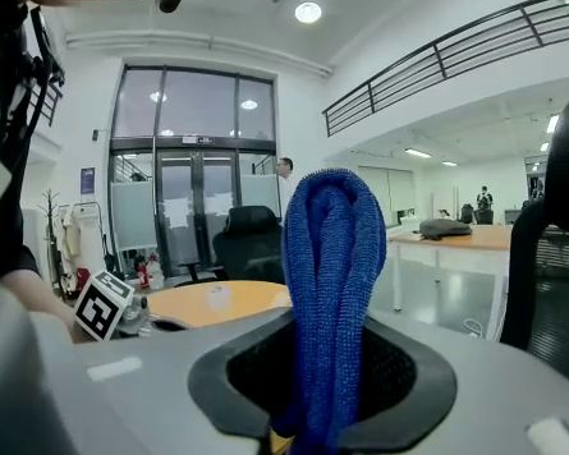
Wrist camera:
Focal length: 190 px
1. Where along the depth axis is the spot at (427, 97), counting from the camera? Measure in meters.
2.08
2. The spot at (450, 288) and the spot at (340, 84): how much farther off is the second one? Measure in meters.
2.14
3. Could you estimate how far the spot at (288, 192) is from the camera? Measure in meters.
4.37
